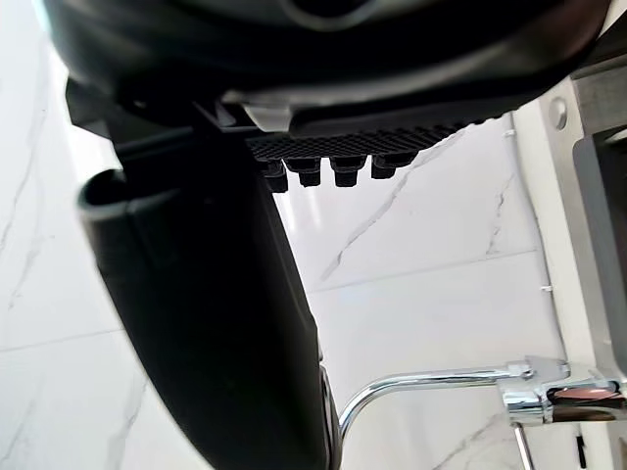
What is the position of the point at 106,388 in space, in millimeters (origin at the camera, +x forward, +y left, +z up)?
(578, 417, -290)

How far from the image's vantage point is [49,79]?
0.582m

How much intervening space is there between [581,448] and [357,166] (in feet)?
1.778

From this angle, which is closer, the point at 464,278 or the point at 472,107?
the point at 472,107

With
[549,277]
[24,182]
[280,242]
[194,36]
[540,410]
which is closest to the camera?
[194,36]

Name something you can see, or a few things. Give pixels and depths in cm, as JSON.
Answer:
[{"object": "faucet", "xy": [441, 377], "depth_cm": 37.3}]

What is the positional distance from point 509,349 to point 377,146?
0.470 meters

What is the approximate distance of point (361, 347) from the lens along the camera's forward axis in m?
0.499

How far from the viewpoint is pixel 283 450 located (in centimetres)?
6.3

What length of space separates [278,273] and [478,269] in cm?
44.8

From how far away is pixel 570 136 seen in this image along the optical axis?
11.79 inches

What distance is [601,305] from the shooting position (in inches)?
11.82

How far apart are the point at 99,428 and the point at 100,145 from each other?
1.833 ft

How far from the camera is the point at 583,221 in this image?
0.307m

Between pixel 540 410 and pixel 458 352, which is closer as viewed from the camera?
pixel 540 410

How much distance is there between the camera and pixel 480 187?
1.397 ft

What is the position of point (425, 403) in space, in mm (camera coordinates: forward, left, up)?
(471, -169, -260)

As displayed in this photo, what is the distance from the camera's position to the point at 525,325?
1.371 feet
